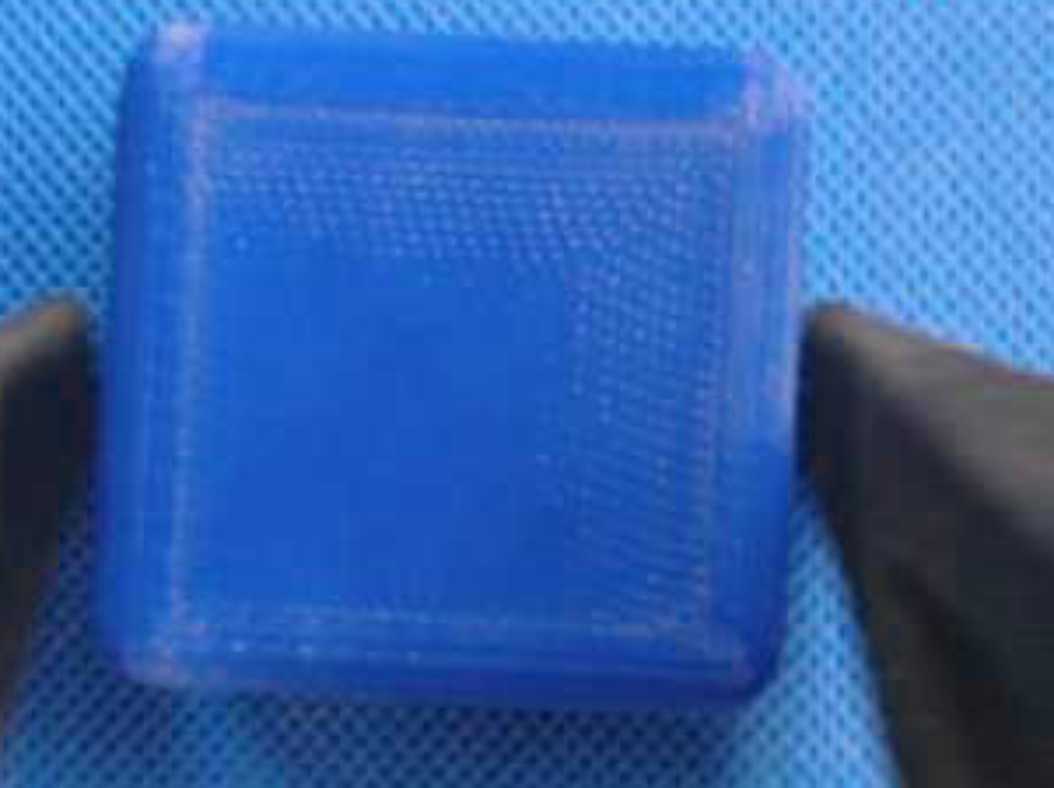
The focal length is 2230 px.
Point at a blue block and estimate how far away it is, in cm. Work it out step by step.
Position in the image: (456, 386)
Endpoints: (98, 353), (794, 386)
Size in the image = sqrt((794 - 98)^2 + (386 - 353)^2) = 697 px
True size: about 4.3 cm
Depth = focal length * true size / size in the image = 2230 * 4.3 / 697 = 13.8 cm
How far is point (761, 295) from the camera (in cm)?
13.8
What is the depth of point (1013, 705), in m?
0.131
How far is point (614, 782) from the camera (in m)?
0.176
